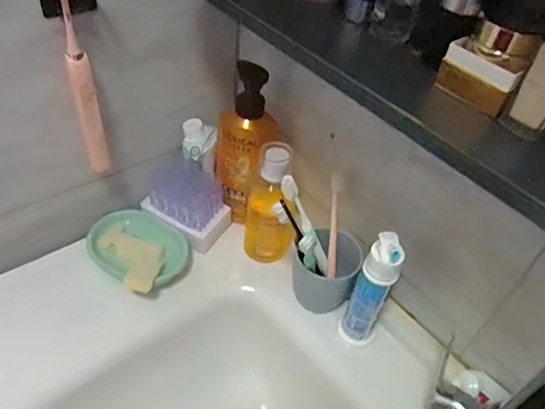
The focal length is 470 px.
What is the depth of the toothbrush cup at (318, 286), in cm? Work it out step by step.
Opposite edges: (326, 228), (326, 313)
True size ≈ 10.4 cm
Size in the image = 313 − 228 = 85 px
Distance from the camera = focal length × true size ÷ size in the image = 470 × 10.4 ÷ 85 = 57.5 cm
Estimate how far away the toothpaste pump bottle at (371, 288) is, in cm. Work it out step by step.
Opposite edges: (396, 234), (348, 342)
True size ≈ 13.6 cm
Size in the image = √((396 − 348)² + (342 − 234)²) = 118 px
Distance from the camera = focal length × true size ÷ size in the image = 470 × 13.6 ÷ 118 = 54.2 cm
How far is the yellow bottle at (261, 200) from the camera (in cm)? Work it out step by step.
Opposite edges: (269, 142), (269, 262)
True size ≈ 15.5 cm
Size in the image = 262 − 142 = 120 px
Distance from the camera = focal length × true size ÷ size in the image = 470 × 15.5 ÷ 120 = 60.7 cm
